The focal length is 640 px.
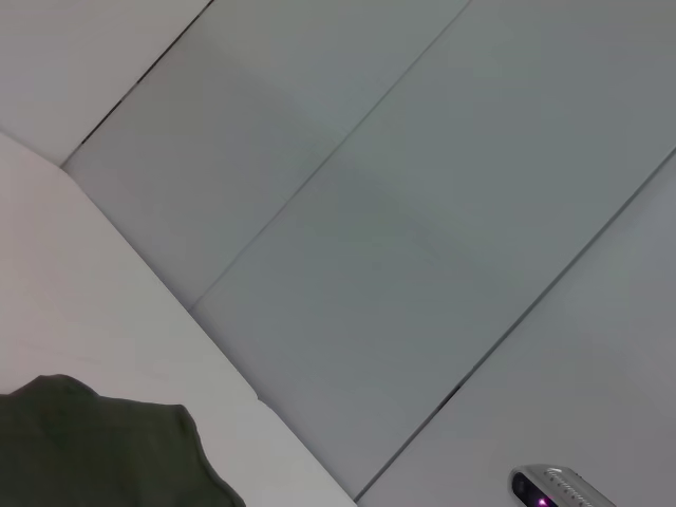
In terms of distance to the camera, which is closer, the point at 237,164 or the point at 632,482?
the point at 632,482

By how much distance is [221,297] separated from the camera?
100.3 centimetres

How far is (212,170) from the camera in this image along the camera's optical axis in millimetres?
1063

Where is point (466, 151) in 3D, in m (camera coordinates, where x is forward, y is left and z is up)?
(0.941, -0.198, 0.156)

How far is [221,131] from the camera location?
1.08m

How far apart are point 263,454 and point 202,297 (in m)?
0.35

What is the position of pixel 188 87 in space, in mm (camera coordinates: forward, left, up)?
(1117, 246, 295)

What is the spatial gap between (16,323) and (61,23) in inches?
25.24

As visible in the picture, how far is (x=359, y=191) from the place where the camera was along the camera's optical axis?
0.98 metres

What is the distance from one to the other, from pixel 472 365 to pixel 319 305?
0.24 m

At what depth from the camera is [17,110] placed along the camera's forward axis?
103.5 centimetres

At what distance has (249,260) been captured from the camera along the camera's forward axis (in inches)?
39.49

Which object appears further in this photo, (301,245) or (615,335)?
(301,245)

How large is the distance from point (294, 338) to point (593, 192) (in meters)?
0.46

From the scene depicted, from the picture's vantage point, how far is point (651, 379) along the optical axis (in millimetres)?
791

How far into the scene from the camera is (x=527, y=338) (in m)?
0.85

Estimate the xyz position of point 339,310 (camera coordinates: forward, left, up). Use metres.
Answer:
(0.937, -0.013, -0.076)

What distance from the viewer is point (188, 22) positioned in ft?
3.74

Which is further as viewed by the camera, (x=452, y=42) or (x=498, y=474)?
(x=452, y=42)

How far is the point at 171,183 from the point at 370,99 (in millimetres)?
358

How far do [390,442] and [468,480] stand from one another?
0.11 meters
